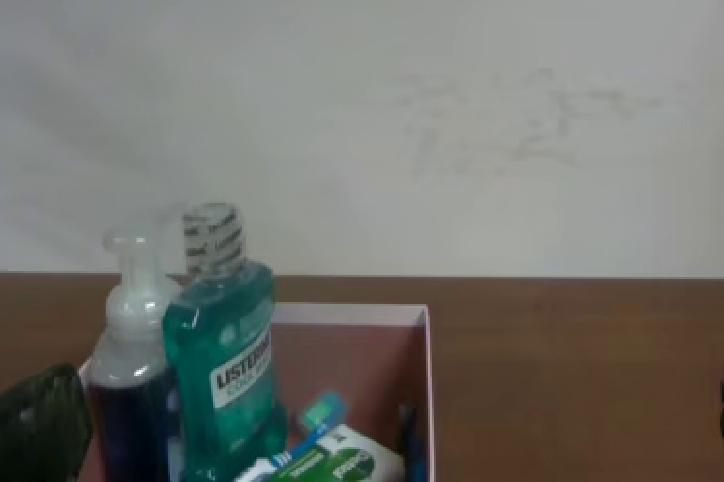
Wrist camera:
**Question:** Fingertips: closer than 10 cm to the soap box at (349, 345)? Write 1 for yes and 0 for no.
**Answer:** 0

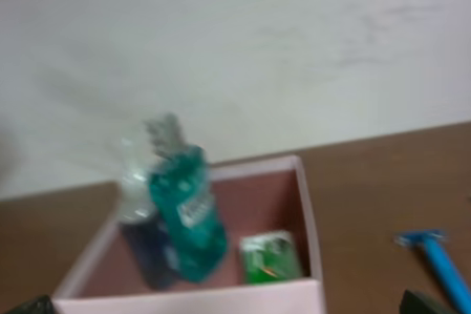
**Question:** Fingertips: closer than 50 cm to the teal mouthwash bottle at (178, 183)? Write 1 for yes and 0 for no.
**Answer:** 1

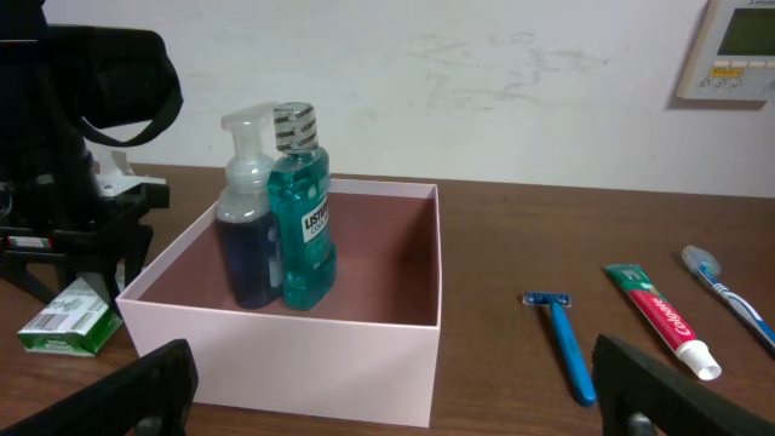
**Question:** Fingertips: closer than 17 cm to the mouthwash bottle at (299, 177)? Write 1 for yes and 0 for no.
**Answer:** 0

